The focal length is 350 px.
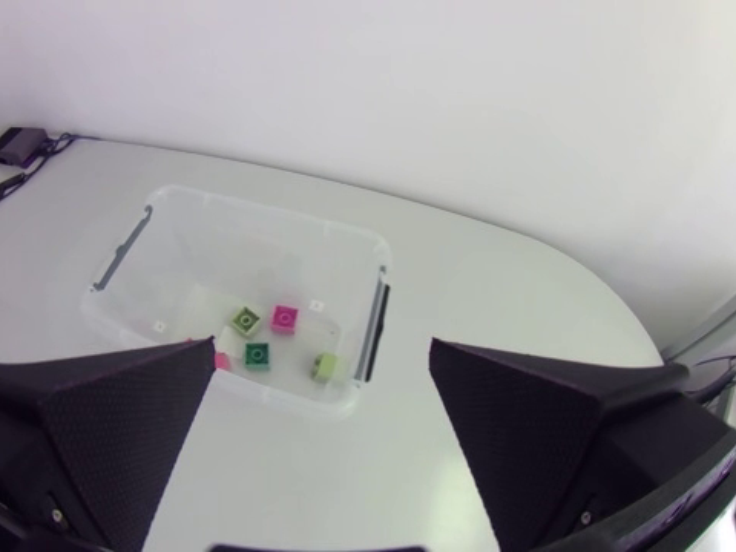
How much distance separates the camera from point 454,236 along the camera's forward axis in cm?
62.4

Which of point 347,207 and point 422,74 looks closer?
point 422,74

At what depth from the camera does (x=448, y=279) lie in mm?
566

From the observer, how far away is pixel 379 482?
379 millimetres

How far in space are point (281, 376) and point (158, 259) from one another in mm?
218

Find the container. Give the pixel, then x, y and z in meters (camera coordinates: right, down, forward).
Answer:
(272,213), at (-0.101, -0.066, 0.357)

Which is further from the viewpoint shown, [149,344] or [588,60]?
[588,60]

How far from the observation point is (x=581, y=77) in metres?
0.393

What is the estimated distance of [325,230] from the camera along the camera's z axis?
36.1cm

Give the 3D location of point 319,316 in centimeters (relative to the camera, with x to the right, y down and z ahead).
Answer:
(-6.8, 5.8, 48.9)

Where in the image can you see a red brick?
(220, 361)

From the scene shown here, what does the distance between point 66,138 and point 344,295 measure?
2.873ft

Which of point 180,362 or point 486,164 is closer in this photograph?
point 180,362

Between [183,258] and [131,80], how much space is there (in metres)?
0.451

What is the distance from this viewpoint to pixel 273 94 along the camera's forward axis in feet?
1.731

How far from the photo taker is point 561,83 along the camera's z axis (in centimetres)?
41.3

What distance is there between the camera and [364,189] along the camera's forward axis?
65.6 cm

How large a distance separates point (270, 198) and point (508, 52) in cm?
47.3

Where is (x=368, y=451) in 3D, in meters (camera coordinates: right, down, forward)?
(0.006, 0.220, 0.400)
